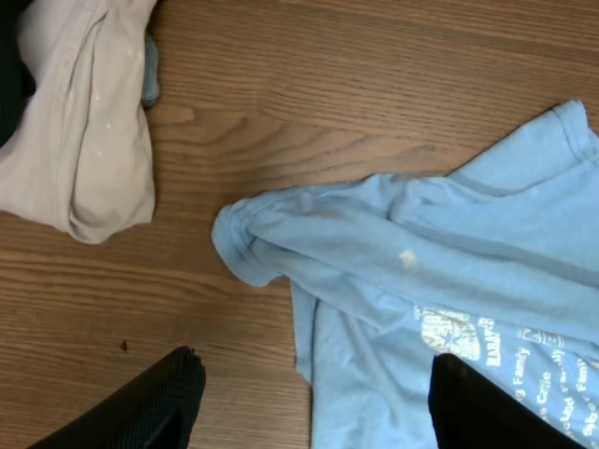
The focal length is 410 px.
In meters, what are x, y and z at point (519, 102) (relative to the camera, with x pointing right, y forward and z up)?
(0.176, 0.315, 0.097)

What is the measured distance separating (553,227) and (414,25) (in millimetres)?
197

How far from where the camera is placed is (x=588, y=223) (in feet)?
1.057

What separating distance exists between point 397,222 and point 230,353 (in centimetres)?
16.5

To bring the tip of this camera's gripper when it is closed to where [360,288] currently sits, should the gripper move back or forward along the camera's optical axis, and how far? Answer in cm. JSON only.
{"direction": "forward", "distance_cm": 22.0}

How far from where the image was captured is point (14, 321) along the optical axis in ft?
1.013

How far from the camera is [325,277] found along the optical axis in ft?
0.996

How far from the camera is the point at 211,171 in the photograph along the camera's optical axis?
309 millimetres

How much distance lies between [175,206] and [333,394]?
19.2 centimetres

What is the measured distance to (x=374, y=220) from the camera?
0.310 meters

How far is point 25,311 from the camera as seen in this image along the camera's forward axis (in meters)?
0.309

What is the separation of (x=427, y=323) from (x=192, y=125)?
0.784 feet

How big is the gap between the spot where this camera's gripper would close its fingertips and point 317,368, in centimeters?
23.7

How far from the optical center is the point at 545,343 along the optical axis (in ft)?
1.064

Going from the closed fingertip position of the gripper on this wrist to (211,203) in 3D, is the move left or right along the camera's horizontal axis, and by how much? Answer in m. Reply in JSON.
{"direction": "left", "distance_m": 0.069}

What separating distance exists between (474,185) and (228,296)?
0.212m

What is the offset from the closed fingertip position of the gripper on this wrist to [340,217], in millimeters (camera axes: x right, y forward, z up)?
(28, 212, 39)

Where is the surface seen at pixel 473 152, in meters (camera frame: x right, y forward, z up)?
(0.139, 0.316, 0.057)

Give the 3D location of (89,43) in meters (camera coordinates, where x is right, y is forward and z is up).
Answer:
(-0.126, 0.247, 0.109)

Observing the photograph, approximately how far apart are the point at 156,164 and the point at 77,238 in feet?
0.246

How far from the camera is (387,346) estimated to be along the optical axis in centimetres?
32.1

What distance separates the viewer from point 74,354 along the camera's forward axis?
1.024 feet
